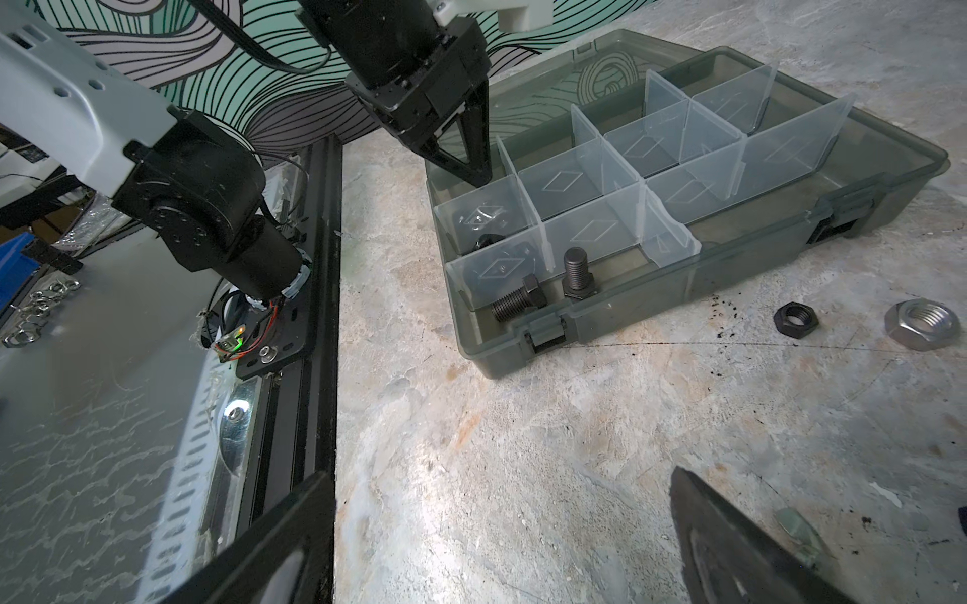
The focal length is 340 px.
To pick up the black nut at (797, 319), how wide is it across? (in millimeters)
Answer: 23 millimeters.
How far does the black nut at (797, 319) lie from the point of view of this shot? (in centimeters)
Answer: 20.9 centimeters.
